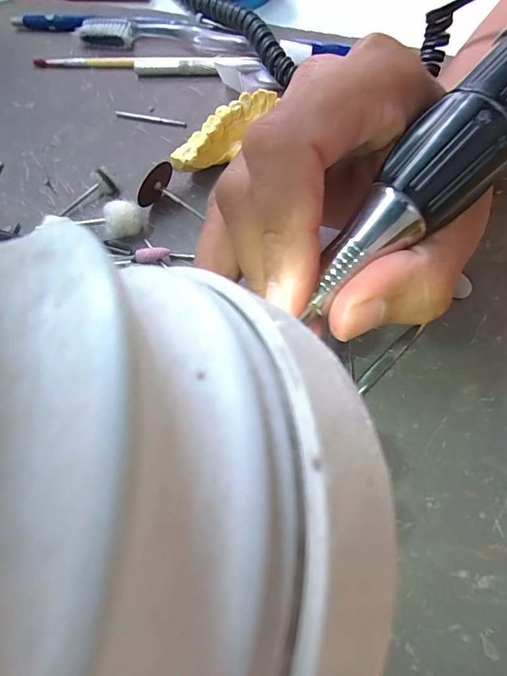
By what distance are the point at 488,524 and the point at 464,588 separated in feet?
0.075

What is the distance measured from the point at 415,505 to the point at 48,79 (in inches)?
12.44

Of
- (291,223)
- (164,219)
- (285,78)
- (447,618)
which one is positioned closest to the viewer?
(291,223)

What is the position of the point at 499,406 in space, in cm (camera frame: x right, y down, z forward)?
(9.9, 2.7, 16.5)

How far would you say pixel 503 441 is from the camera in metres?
0.160

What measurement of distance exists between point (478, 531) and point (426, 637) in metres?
0.038

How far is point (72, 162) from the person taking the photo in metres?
0.232

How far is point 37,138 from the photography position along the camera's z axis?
0.241 meters

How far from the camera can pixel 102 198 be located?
0.221 metres

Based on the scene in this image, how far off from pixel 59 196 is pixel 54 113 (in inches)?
2.63

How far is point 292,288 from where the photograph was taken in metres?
0.101

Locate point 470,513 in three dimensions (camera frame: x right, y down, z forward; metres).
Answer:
(0.079, 0.062, 0.151)

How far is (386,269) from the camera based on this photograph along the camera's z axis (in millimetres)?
103

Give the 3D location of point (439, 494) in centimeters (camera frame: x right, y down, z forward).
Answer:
(6.9, 5.7, 15.5)

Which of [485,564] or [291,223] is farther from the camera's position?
[485,564]

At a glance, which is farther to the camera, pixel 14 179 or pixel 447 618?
pixel 14 179

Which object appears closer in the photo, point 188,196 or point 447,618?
point 447,618

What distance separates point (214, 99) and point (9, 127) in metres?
0.124

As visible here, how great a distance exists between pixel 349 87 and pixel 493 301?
5.06 inches

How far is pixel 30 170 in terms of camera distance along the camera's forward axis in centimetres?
23.2

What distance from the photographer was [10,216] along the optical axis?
0.221 meters

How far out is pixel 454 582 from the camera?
0.473 ft

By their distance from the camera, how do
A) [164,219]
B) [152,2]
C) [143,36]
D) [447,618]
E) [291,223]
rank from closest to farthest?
[291,223], [447,618], [164,219], [143,36], [152,2]
